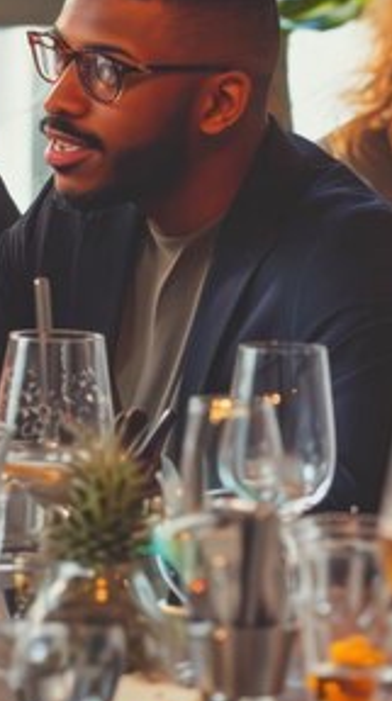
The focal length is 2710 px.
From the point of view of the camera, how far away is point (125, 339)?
348 centimetres

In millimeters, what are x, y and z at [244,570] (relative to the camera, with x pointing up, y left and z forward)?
(-177, -39, 2197)

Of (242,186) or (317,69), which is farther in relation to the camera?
(317,69)

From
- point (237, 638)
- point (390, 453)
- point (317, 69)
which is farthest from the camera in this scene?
point (317, 69)

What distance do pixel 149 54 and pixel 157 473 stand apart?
78cm

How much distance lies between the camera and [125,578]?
2281 millimetres

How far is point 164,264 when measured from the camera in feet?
11.5

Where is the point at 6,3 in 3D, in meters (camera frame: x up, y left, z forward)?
(0.71, 0.39, 5.58)

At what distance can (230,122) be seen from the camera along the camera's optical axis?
11.5ft

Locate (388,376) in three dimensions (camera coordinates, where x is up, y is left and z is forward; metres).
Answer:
(-0.03, -0.23, 3.21)

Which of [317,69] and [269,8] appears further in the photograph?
[317,69]

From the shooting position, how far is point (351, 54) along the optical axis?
5.43 m

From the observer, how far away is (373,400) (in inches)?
125

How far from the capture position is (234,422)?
92.6 inches

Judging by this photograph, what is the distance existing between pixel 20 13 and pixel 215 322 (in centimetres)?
243

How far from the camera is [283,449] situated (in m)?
2.44

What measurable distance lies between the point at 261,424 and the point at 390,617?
0.35 m

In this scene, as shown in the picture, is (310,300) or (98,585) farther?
(310,300)

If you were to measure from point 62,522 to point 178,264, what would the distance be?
1.16 meters

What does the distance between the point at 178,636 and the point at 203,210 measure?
4.15 feet

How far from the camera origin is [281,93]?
15.6ft

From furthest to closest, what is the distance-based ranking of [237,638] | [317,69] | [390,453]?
[317,69]
[390,453]
[237,638]

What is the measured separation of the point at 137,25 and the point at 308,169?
29 cm
